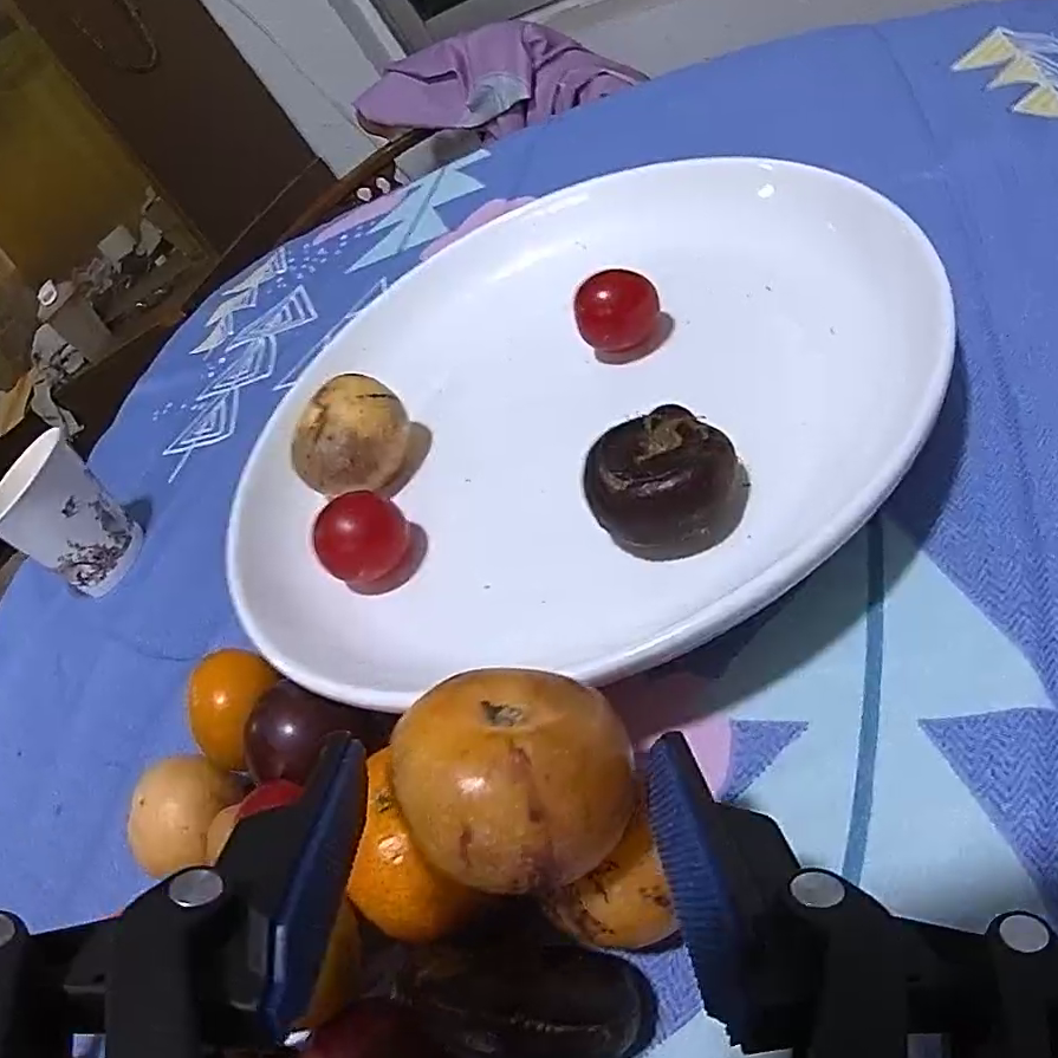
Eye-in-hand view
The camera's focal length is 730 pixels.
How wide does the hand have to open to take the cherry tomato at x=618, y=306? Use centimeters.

3.0 cm

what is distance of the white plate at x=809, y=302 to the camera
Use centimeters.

22.3 cm

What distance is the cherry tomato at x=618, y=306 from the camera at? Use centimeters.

23.2 cm

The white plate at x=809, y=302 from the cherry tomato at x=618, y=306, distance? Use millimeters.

67 mm

